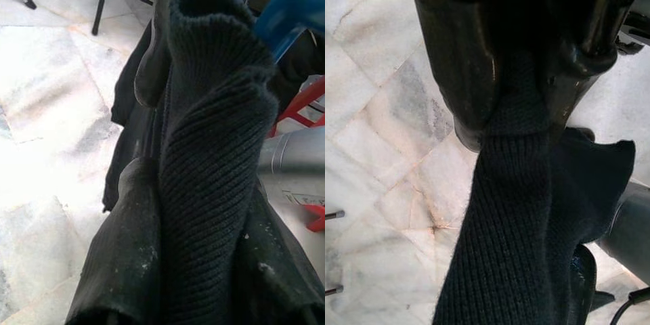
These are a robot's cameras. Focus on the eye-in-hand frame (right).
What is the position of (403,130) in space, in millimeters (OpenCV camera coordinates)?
(-227, -86, 750)

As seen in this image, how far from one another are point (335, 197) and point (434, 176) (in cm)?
32.7

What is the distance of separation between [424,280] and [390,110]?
58.5 cm

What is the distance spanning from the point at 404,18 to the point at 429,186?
17.59 inches

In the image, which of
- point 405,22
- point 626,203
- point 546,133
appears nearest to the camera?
point 546,133

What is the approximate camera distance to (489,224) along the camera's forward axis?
0.193ft

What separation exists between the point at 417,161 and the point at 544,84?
741 mm

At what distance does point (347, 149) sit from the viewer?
786 mm

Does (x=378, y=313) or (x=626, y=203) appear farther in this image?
(x=378, y=313)

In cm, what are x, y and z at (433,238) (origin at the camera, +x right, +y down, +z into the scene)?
(-17.2, 24.0, 87.5)

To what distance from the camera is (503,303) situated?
55 millimetres

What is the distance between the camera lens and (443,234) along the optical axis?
872mm

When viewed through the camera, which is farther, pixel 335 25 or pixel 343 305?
pixel 343 305

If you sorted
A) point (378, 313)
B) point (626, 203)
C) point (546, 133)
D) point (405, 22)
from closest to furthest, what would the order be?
point (546, 133) → point (626, 203) → point (405, 22) → point (378, 313)

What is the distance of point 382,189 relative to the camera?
32.29 inches

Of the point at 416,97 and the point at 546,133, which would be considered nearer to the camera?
the point at 546,133

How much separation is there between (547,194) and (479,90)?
0.028 meters

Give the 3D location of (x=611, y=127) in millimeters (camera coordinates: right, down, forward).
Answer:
(310, -87, 676)

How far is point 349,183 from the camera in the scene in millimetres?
824

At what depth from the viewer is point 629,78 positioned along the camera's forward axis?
24.54 inches

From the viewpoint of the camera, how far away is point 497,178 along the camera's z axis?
60 mm

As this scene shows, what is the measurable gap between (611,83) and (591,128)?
0.117 m

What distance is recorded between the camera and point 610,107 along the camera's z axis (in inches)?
25.63
